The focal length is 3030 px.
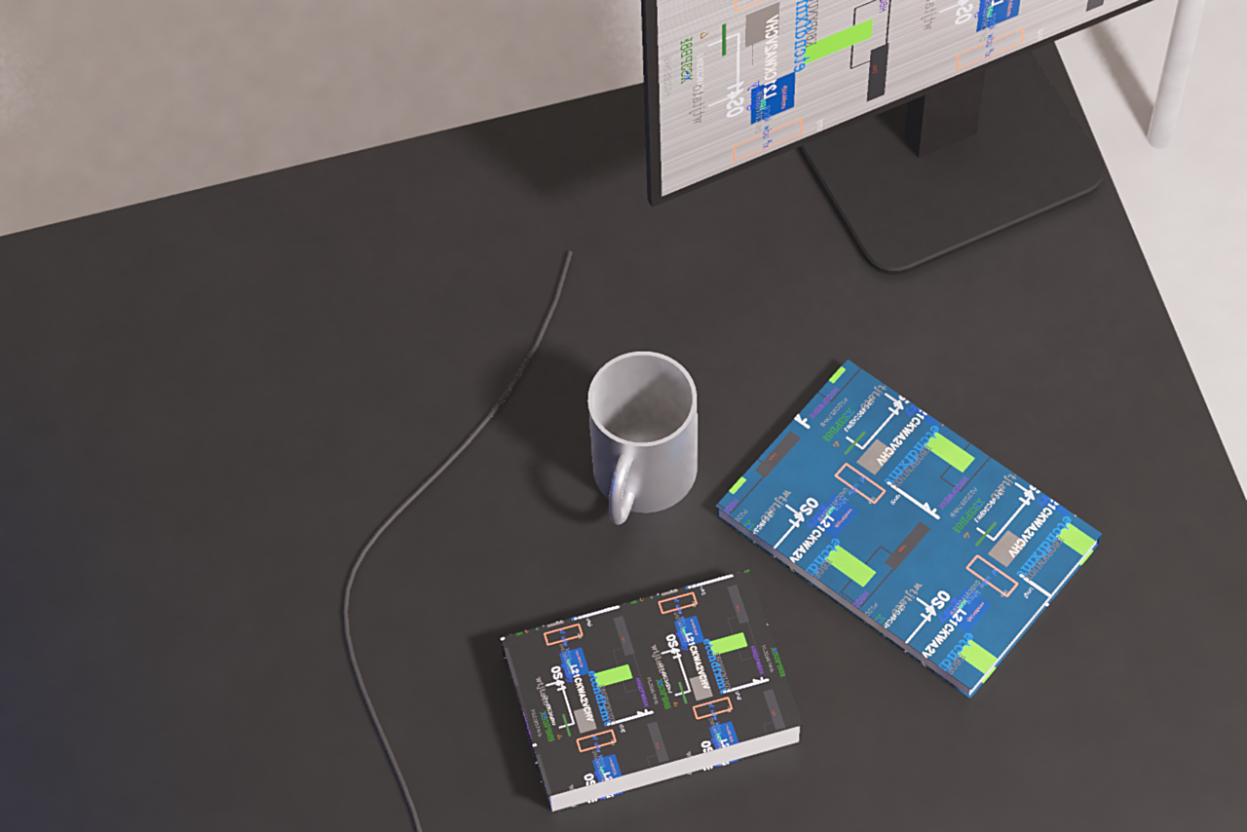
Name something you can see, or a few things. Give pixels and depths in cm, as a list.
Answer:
- book (909, 527): 235.5 cm

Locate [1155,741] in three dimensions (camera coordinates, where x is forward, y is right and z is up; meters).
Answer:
(2.283, 0.401, -0.246)

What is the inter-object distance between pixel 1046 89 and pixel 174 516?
2.666ft

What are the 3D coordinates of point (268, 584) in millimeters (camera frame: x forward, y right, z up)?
(2365, -277, -131)

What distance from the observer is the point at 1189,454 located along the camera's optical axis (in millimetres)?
2399

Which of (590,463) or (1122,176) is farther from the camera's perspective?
(1122,176)

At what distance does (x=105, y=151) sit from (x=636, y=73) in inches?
24.15

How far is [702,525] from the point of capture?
2380 millimetres

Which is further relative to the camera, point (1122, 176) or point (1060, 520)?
point (1122, 176)

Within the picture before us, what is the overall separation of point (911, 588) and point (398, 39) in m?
1.40

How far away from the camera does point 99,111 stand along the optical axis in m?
3.48

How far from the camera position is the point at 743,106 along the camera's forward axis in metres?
2.32

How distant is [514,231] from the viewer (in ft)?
8.25

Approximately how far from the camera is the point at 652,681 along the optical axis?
227.8 centimetres

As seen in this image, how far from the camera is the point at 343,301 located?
248.6cm

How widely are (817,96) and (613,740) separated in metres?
0.53

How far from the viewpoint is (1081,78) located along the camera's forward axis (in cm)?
346.7
